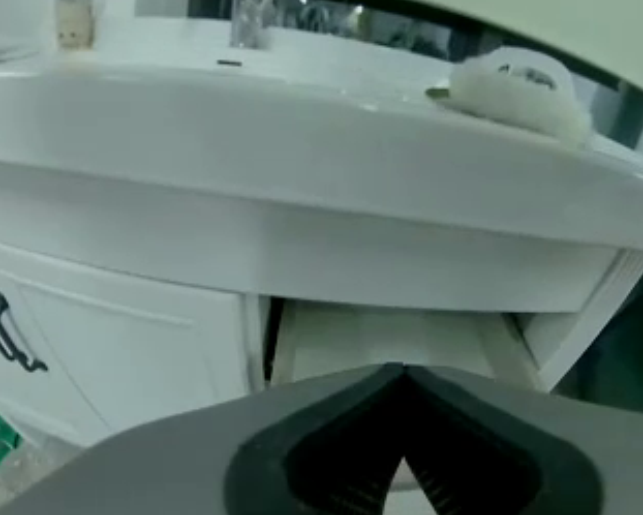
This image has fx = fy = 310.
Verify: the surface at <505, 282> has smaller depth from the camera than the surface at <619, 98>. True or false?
True

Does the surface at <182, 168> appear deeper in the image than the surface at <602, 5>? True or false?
False

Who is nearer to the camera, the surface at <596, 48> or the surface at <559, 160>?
The surface at <559, 160>

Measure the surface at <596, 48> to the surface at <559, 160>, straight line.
87.9 cm

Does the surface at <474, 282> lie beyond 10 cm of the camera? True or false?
True

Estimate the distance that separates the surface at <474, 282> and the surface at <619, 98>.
137.7 cm

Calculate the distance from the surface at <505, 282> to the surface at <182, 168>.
21.4 cm

